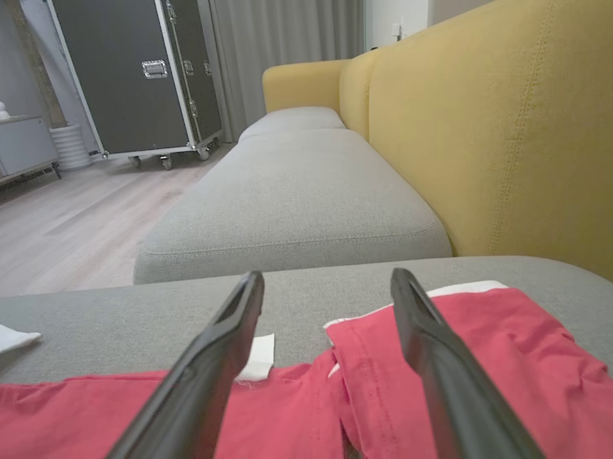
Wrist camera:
- Tell me which of the spot at (347, 25) and the black wheeled case at (137, 71) sits nearer to the lens.
- It looks like the black wheeled case at (137, 71) is nearer.
- Tell me which of the spot at (479, 311) and the spot at (111, 271) sits nearer to the lens.
- It looks like the spot at (479, 311) is nearer.
- Tell me which of the spot at (162, 27) and the spot at (264, 208) sits nearer to the lens.
- It looks like the spot at (264, 208) is nearer.
- Tell me which of the spot at (402, 278) and the spot at (139, 44) sits nearer to the lens.
- It looks like the spot at (402, 278) is nearer.
